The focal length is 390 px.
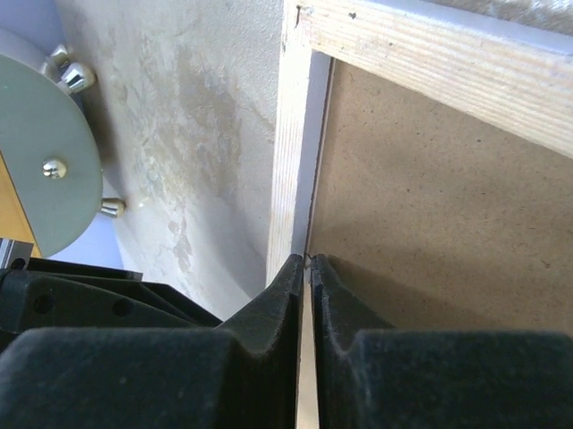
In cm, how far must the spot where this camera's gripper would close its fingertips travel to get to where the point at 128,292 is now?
10.9

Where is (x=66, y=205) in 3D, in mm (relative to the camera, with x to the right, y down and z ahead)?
(-230, -10, 422)

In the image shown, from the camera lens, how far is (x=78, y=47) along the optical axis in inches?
16.64

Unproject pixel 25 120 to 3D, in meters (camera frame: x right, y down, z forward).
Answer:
(-0.237, -0.086, 0.369)

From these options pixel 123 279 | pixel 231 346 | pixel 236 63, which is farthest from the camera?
pixel 123 279

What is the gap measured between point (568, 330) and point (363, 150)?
7.0 centimetres

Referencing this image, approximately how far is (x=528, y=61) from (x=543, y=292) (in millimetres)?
52

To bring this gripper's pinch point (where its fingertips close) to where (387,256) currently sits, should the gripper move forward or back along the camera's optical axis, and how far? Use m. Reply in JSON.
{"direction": "back", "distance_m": 0.024}

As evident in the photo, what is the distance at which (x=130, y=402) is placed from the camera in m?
0.031

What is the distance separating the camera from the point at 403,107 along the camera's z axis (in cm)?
10.1

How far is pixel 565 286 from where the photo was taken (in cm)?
8.1

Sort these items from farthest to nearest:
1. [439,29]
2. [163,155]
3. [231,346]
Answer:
[163,155] > [439,29] > [231,346]

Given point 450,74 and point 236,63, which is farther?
point 236,63

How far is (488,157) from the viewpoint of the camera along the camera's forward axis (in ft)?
0.284

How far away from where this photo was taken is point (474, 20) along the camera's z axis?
8.0cm

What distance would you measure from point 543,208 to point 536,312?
0.027m

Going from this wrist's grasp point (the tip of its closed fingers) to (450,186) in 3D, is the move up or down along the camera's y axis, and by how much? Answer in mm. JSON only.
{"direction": "up", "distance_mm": 25}

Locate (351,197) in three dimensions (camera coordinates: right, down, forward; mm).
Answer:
(22, -6, 129)

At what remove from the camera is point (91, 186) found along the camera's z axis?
42.7 cm

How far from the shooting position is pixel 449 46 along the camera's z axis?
0.254 ft

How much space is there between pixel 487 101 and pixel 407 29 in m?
0.024

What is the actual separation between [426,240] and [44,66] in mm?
470

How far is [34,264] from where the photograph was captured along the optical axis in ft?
0.598

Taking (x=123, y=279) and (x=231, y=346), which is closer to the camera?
(x=231, y=346)

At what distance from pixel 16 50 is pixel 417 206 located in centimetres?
44.0

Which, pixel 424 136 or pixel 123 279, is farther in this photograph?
pixel 123 279

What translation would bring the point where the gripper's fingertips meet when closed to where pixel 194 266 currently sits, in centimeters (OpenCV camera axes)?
(-8.3, 2.6, 17.7)
